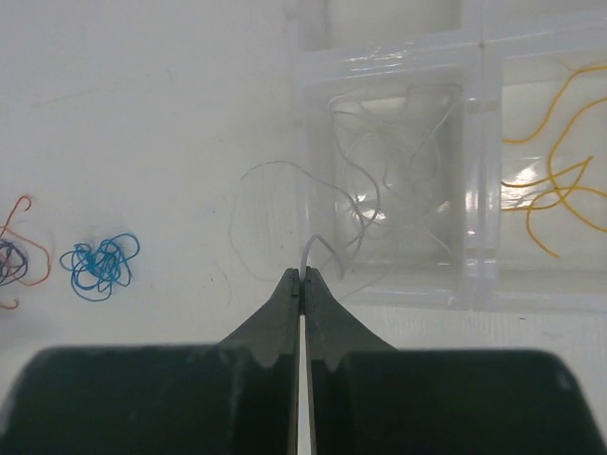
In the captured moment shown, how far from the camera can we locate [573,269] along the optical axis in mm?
282

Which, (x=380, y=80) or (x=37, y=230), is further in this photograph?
(x=37, y=230)

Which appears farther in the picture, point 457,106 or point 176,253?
point 176,253

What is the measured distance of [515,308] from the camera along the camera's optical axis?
273mm

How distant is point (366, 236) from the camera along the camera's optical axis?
32.8 centimetres

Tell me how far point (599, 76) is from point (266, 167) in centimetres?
26.0

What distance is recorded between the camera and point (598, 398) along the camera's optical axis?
0.29 meters

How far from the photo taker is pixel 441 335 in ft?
1.06

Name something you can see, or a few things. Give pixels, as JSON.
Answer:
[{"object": "clear tray", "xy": [383, 61]}, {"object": "pale wire", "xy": [324, 245]}]

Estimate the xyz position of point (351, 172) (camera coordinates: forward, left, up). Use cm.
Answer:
(32.4, -4.1, 4.7)

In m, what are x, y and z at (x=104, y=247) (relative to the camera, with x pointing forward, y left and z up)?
(0.418, 0.220, -0.023)

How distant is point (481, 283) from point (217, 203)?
24.4cm

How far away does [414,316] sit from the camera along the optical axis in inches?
12.90

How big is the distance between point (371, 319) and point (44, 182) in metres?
0.40

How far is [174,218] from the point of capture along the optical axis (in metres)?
0.39

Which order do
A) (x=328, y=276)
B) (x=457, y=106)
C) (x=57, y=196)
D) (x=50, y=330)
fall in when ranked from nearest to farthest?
(x=457, y=106) < (x=328, y=276) < (x=57, y=196) < (x=50, y=330)

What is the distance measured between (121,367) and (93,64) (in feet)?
1.47

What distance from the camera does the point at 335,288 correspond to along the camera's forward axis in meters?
0.35
